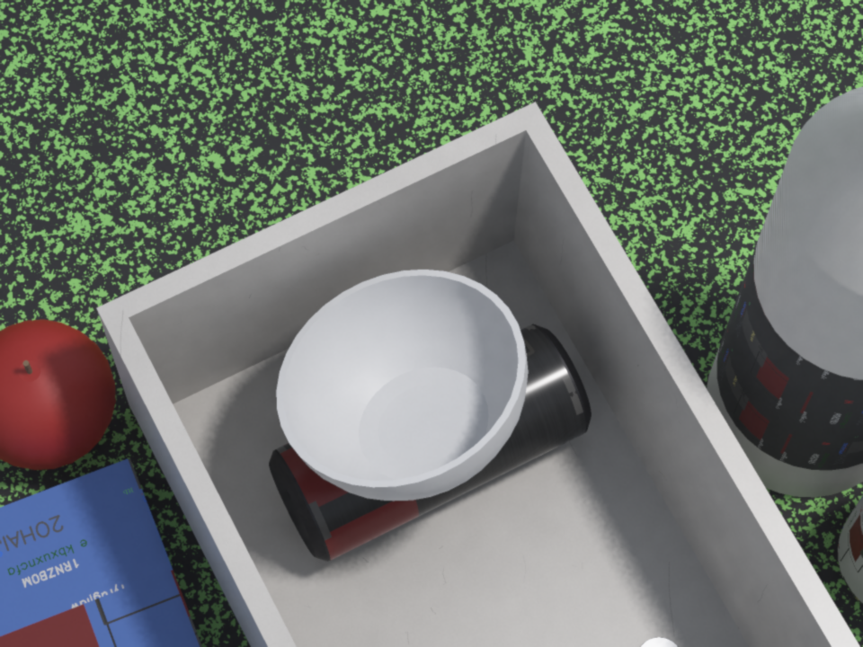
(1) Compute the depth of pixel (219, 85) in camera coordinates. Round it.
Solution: 111 cm, roughly.
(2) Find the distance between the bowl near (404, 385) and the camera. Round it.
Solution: Roughly 100 cm from the viewpoint.
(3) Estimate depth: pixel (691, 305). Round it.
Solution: Pixel (691, 305) sits about 107 cm away.
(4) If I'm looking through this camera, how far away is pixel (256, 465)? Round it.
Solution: It's 104 cm away.
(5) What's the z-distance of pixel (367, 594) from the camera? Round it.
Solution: Approximately 102 cm.
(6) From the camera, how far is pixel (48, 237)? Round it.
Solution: 108 cm or so.
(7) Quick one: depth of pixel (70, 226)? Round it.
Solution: Maybe 108 cm.
